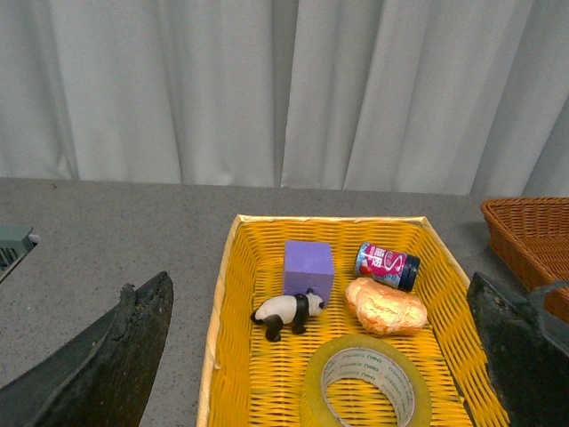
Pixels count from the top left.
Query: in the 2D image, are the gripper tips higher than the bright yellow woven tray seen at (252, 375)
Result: Yes.
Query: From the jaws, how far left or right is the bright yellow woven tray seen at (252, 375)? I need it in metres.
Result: Around 0.044 metres to the left.
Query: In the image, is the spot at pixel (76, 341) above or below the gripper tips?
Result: In the image, the spot at pixel (76, 341) is below the gripper tips.
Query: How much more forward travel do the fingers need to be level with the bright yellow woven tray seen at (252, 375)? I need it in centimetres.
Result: About 16.0 centimetres, forward only.
